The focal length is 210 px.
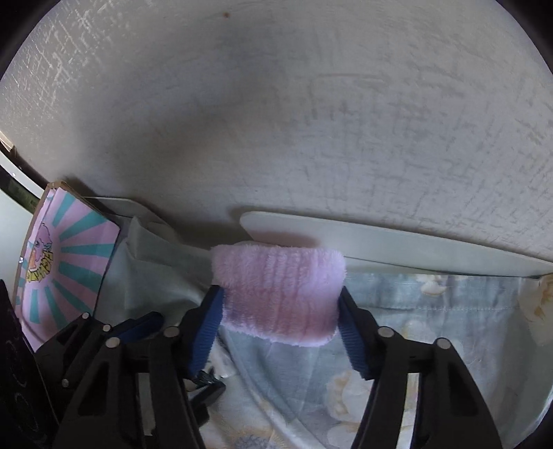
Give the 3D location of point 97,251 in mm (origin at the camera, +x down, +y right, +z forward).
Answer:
(19, -198, 172)

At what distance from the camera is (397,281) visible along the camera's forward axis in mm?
110

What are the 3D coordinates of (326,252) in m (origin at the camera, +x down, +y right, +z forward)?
(0.009, 0.026, 0.107)

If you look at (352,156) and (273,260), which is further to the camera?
(273,260)

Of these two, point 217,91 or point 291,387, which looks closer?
point 217,91

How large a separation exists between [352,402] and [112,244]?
0.859 feet

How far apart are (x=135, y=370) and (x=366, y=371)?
0.289ft

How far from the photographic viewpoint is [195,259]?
5.98 inches

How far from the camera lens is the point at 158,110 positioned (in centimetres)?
6.8

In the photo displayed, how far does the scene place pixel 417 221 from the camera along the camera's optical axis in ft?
0.323

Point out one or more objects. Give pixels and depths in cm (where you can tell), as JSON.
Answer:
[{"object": "striped box", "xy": [65, 263]}, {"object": "wall", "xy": [277, 121], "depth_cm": 6.8}]

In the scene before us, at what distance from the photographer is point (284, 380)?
104 millimetres

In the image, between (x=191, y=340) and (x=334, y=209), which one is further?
(x=334, y=209)

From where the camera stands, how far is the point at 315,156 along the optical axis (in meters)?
0.080

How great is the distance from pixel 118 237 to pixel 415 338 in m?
0.281

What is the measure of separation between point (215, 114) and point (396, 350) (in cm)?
11.1

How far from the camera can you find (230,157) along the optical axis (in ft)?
0.301

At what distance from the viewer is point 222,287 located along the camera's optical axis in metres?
0.115
